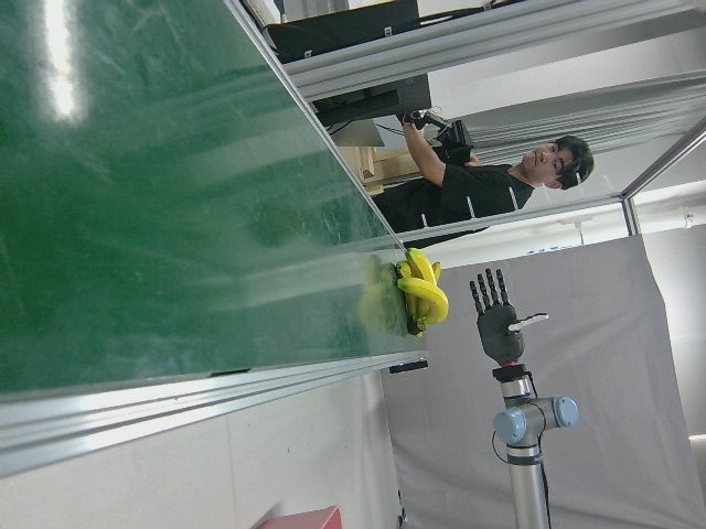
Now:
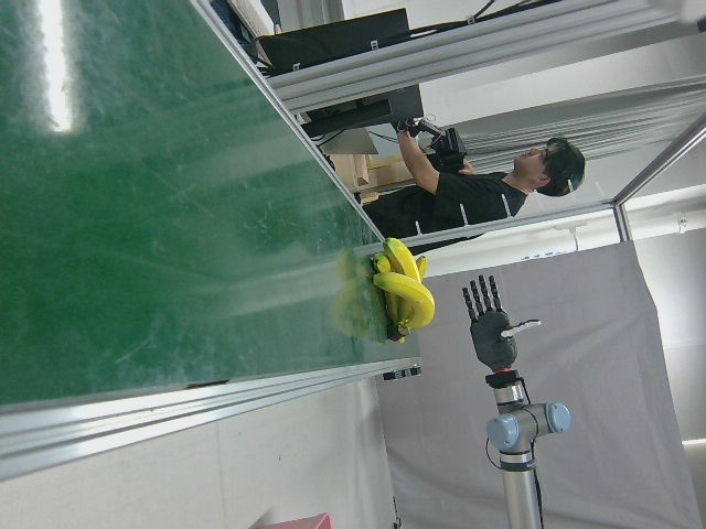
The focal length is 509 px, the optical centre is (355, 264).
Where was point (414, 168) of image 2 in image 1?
[420, 160]
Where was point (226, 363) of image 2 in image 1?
[234, 354]
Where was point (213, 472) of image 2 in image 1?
[220, 464]
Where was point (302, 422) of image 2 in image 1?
[309, 415]
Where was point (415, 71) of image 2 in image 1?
[425, 59]
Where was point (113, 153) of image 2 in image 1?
[121, 141]
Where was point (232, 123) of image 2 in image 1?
[241, 113]
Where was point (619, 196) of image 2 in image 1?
[628, 190]
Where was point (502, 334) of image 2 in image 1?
[509, 328]
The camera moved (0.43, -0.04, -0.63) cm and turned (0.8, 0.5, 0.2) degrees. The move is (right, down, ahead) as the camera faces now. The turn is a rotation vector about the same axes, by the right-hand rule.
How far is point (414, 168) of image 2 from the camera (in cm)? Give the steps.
Match in image 1: (420, 160)
Lens distortion: small
Without the rotation = (420, 160) rotated by (-0.8, -0.5, -0.2) degrees = (415, 167)
Disparity in x = 415 − 414 = 1 px, too small to triangulate
Estimated depth ≈ 190.6 cm
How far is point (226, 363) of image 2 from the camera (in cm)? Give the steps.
Match in image 1: (234, 354)
Lens distortion: small
Without the rotation = (234, 354) rotated by (-0.8, -0.5, -0.2) degrees = (229, 362)
Disparity in x = 229 − 226 = 3 px, too small to triangulate
Estimated depth ≈ 28.5 cm
